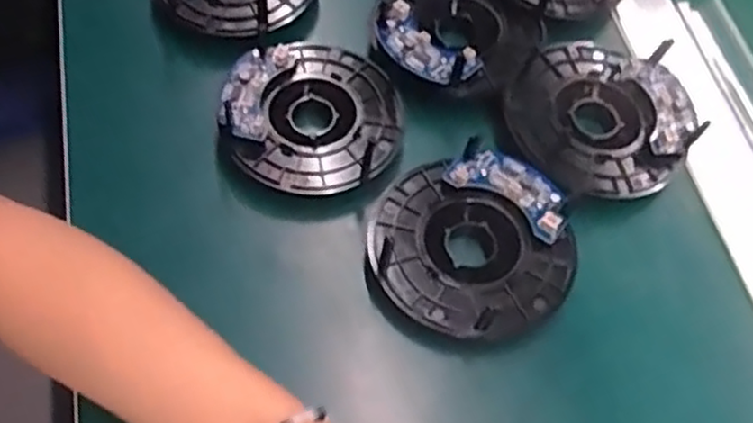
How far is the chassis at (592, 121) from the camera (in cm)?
38.2
